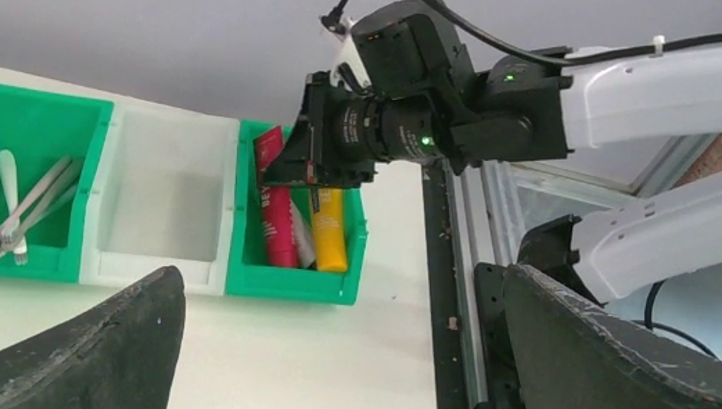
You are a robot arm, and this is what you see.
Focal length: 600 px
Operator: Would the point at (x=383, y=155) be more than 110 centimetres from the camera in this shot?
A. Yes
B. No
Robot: B
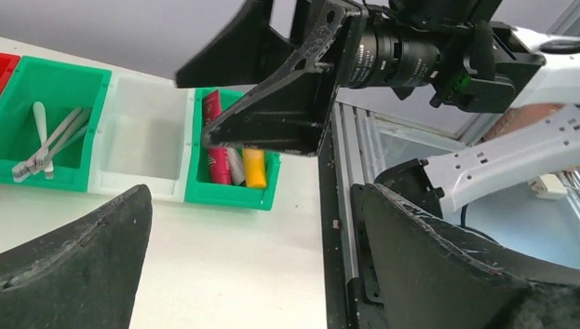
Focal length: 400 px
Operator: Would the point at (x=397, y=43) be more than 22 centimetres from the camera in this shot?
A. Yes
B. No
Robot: A
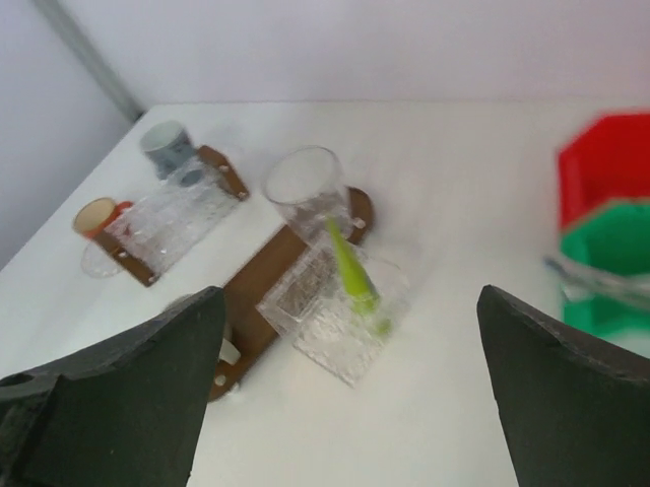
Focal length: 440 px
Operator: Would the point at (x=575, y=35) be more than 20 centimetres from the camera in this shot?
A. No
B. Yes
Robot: B
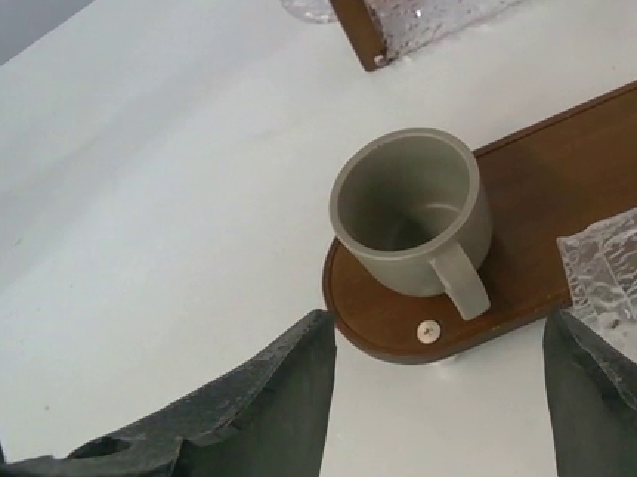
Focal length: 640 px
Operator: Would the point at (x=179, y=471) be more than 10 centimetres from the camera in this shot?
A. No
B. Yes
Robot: A
